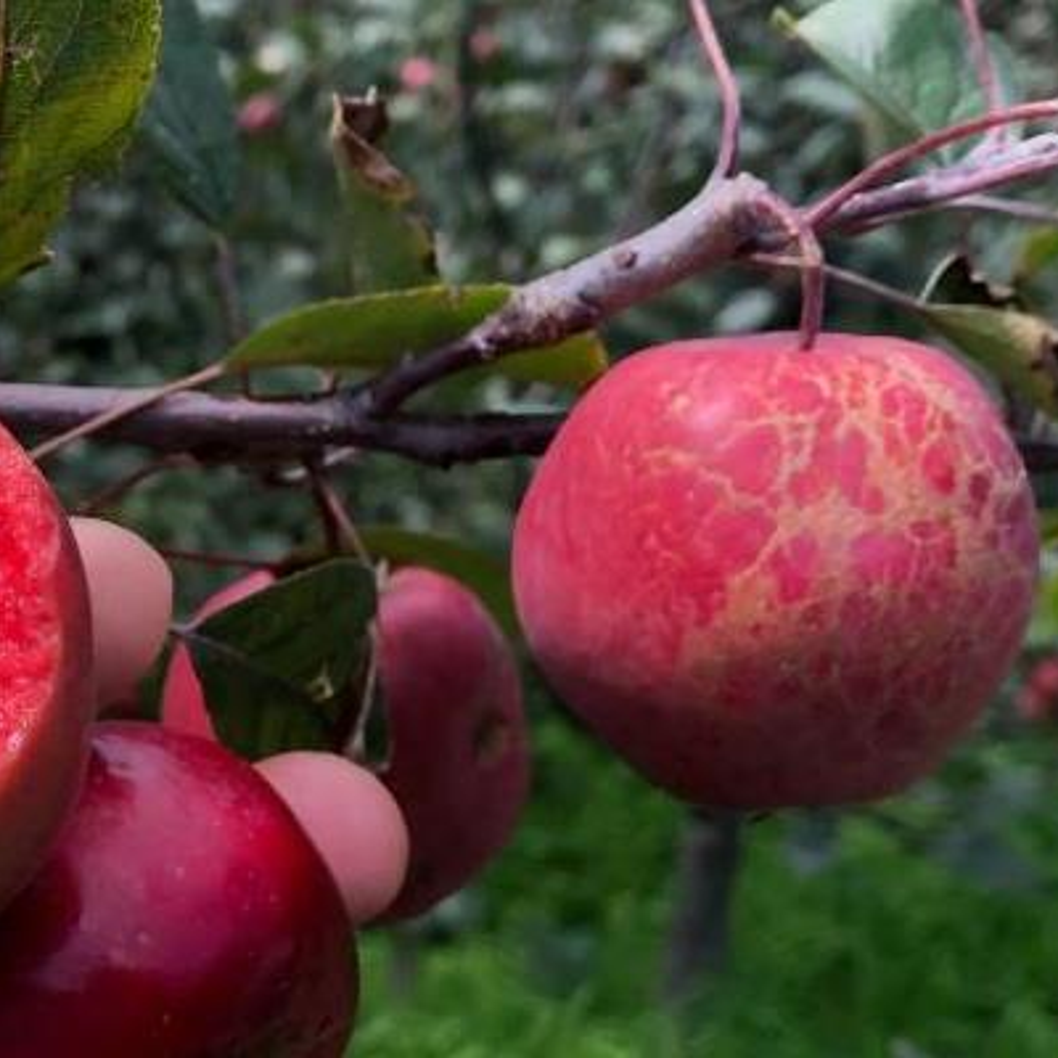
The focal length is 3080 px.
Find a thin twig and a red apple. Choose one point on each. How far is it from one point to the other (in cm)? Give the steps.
Thin twig: pixel (125, 411), depth: about 38.7 cm
Red apple: pixel (778, 567), depth: about 36.1 cm
Gap across the image: about 8.0 cm
Depth gap = 38.7 - 36.1 = 2.6 cm
Distance = sqrt(gap across the image^2 + depth gap^2) = sqrt(8.0^2 + 2.6^2) = 8.4 cm
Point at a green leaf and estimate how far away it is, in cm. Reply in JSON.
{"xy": [408, 334], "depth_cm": 38.7}
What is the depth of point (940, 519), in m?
0.362
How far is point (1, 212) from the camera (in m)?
0.352
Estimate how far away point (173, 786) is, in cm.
33.7
